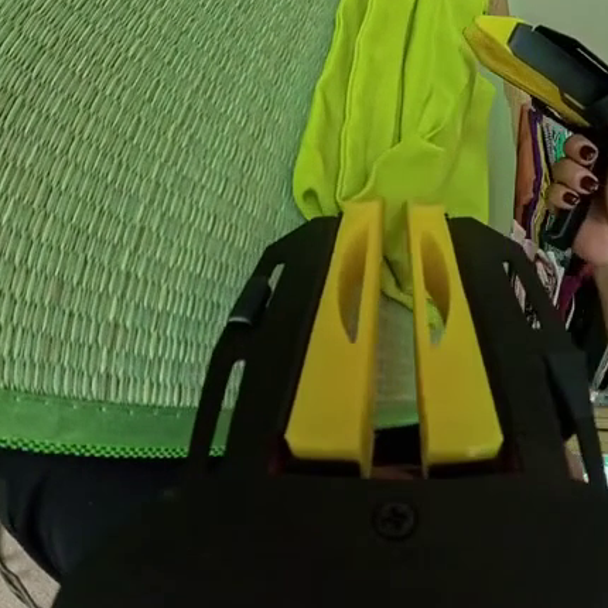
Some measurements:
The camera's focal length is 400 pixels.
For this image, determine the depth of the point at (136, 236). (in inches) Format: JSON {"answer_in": 5.3}
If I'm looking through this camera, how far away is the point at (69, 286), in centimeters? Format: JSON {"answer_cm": 11.6}
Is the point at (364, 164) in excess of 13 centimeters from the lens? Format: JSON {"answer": true}
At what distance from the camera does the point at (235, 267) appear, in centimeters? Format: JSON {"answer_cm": 17.5}
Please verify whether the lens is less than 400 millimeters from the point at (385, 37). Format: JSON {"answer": true}
